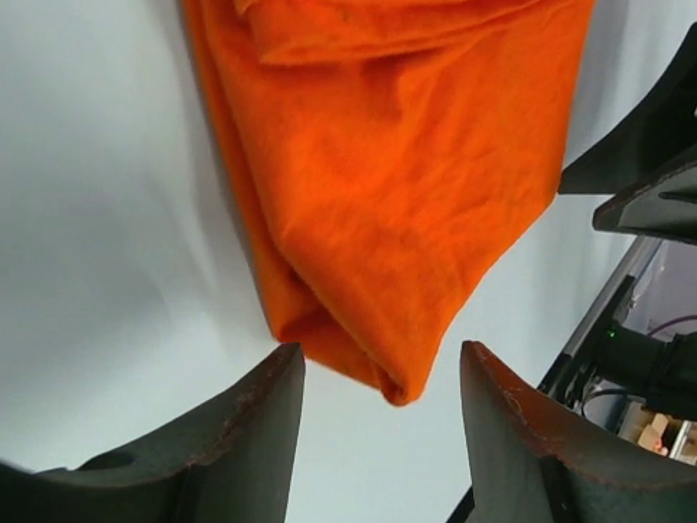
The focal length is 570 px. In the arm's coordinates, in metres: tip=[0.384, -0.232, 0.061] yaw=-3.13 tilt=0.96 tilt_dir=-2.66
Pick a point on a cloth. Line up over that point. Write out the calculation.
Cloth: pixel (388, 78)
Going straight down, the gripper lands at: (262, 290)
Error right in the picture ~ 0.047 m
Error up in the picture ~ 0.057 m
Picture right, in the arm's axes = (cos(yaw), sin(yaw)) = (cos(-3.13), sin(-3.13)) = (-1.000, -0.012)
Picture up, in the arm's axes = (-sin(yaw), cos(yaw)) = (0.012, -1.000)
Move = error right * picture right + error up * picture up = 0.047 * (-1.000, -0.012) + 0.057 * (0.012, -1.000) = (-0.046, -0.058) m
New position = tip + move = (0.384, -0.232) + (-0.046, -0.058) = (0.338, -0.290) m
Distance to move = sqrt((-0.046)**2 + (-0.058)**2) = 0.074 m
Lined up before the move (within 0.02 m)? 0.074 >= 0.02, so no
